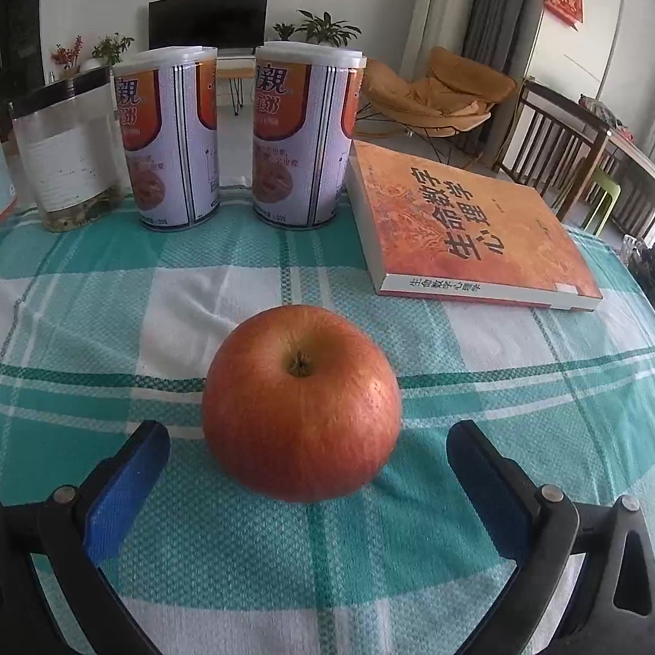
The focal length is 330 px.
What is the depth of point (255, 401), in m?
0.083
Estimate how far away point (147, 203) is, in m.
0.183
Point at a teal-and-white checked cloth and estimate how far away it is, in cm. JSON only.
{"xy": [131, 325], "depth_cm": 15.3}
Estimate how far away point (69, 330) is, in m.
0.146
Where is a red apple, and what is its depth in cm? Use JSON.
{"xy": [300, 405], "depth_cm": 8.1}
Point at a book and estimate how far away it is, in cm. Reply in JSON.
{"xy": [442, 231], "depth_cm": 18.9}
